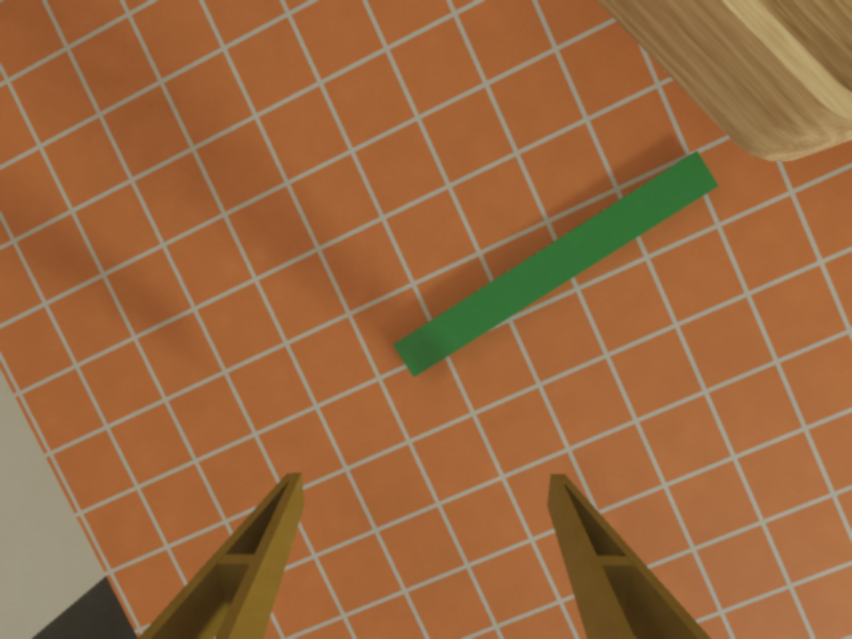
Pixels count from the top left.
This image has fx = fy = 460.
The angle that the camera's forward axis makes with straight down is 5°.
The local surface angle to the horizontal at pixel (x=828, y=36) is 0°.
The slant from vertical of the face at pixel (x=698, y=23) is 0°.
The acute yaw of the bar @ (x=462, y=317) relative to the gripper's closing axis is 33°.
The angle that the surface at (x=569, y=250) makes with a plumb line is 90°.
